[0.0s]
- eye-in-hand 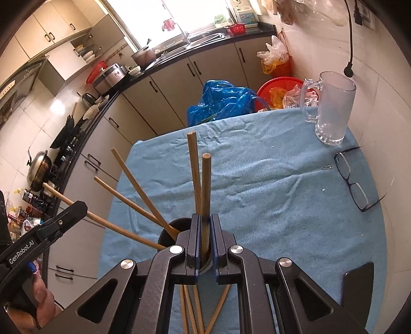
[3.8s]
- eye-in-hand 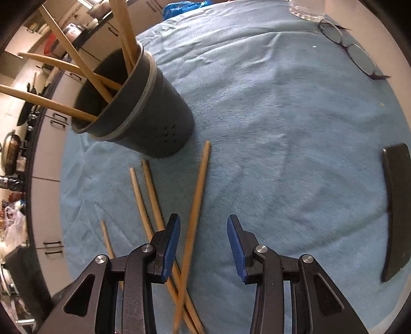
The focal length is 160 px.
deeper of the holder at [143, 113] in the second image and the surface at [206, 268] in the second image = the surface at [206, 268] in the second image
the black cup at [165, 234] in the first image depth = 20.7 cm
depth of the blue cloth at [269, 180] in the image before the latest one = 29.0 cm
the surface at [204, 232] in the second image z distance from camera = 14.3 cm
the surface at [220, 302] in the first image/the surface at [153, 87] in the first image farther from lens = the surface at [153, 87] in the first image
